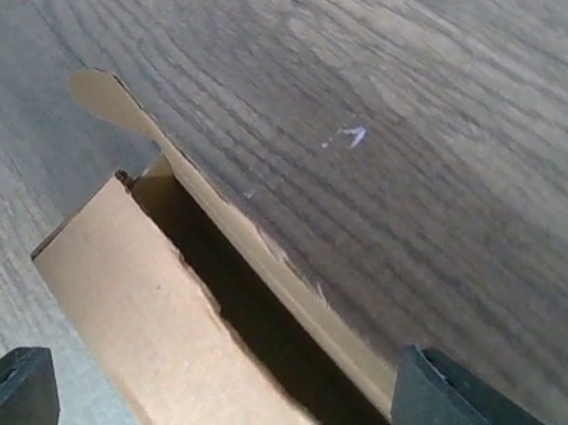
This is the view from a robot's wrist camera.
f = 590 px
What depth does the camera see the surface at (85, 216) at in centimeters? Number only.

22.6

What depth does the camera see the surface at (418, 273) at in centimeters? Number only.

28.4

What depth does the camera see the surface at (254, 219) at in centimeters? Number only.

31.1

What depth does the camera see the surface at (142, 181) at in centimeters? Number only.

23.7

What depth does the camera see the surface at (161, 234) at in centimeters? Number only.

21.5

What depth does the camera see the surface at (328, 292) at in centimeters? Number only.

29.0

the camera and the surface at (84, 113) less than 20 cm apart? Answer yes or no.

No

